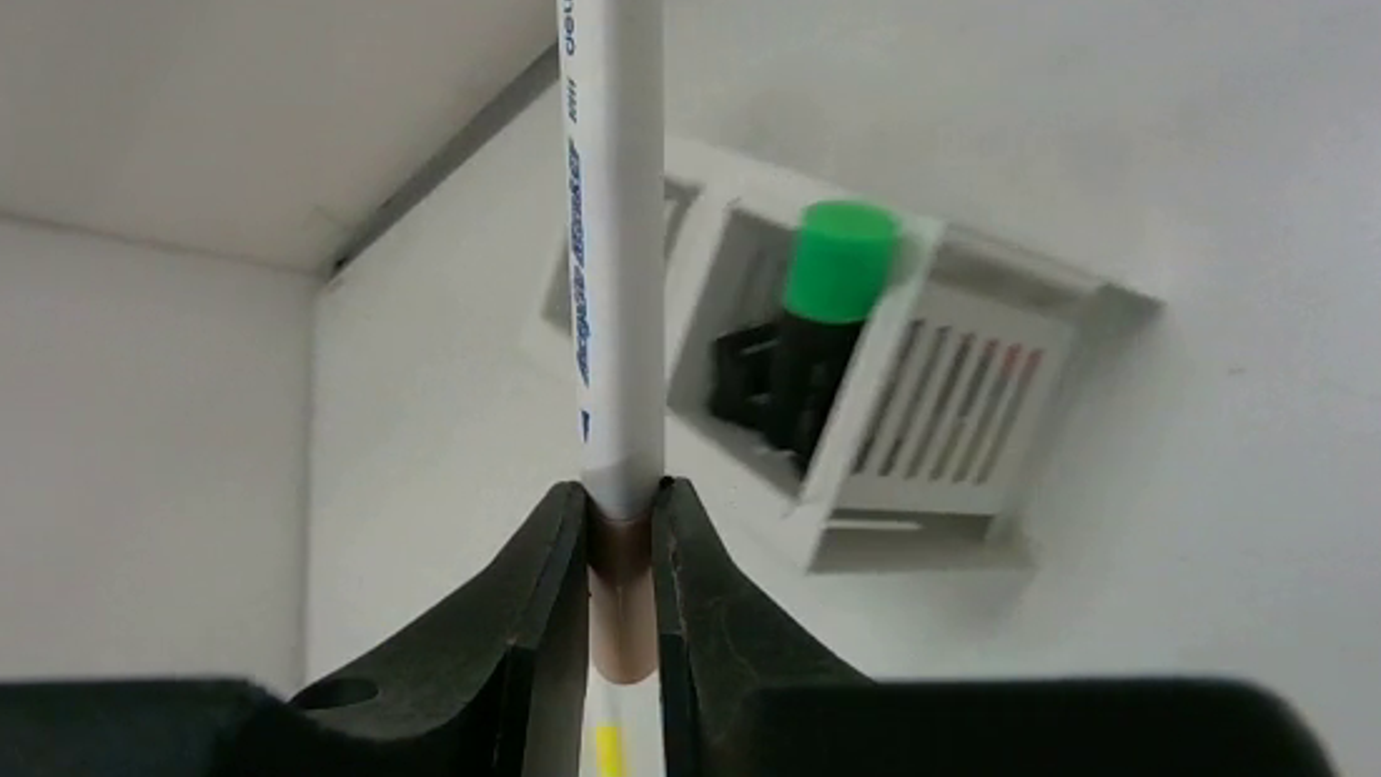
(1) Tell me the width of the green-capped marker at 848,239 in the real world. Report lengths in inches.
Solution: About 0.9 inches across.
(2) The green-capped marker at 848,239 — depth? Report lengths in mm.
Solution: The depth is 259 millimetres.
